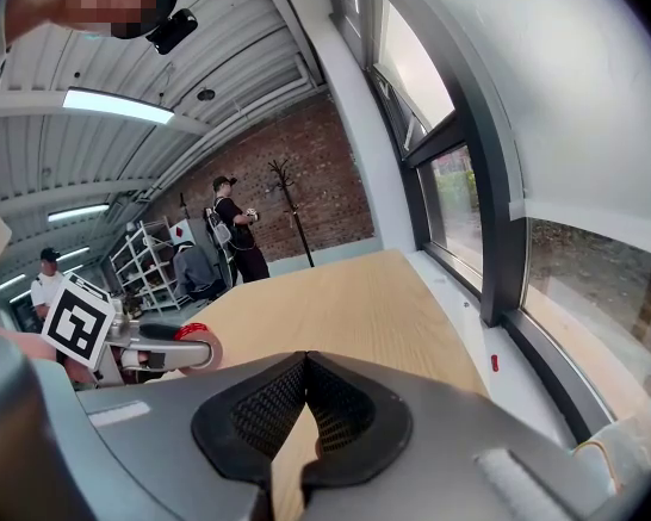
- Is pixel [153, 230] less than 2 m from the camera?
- no
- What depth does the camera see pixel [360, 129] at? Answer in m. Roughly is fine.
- Somewhere near 1.2 m.
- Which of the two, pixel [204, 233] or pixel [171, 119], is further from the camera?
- Pixel [204, 233] is deeper.
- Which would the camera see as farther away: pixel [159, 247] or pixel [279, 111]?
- Pixel [159, 247] sits farther back.
